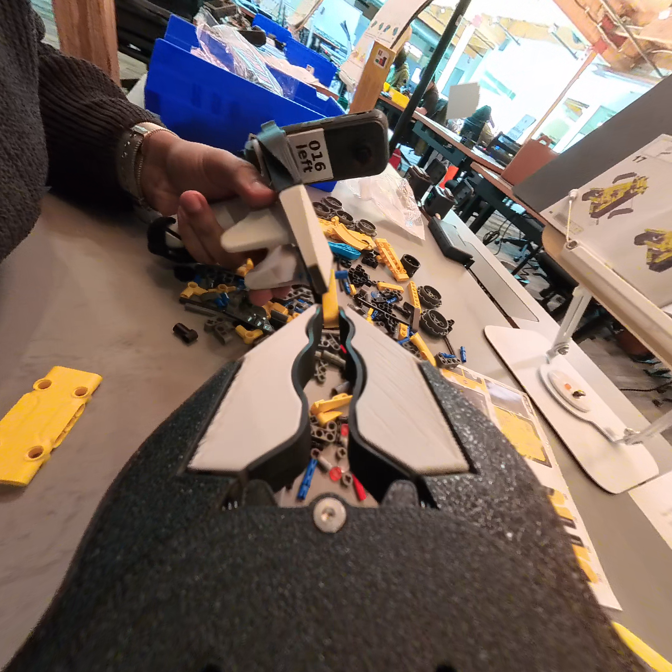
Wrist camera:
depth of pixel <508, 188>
Pixel <508, 188> sits about 179.4 cm away.
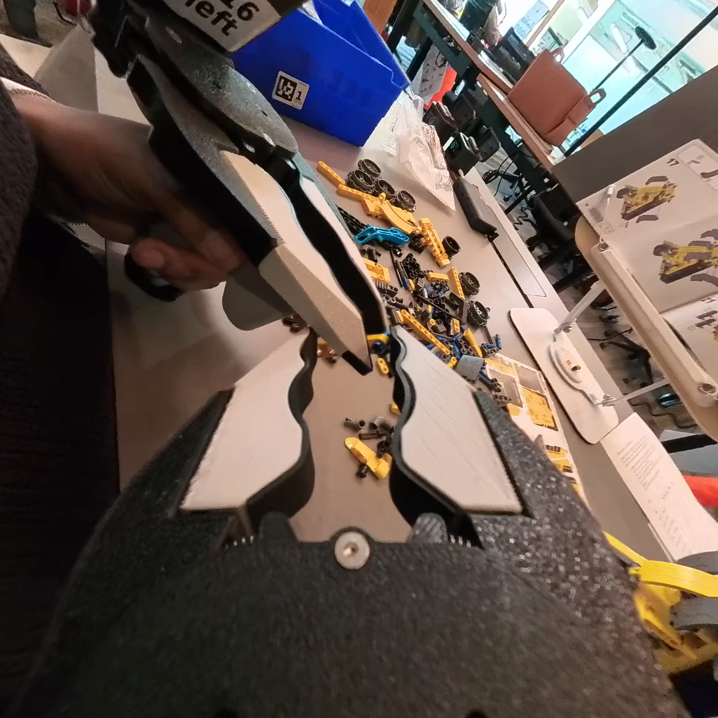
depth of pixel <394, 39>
Pixel <394, 39> sits about 125.8 cm away.
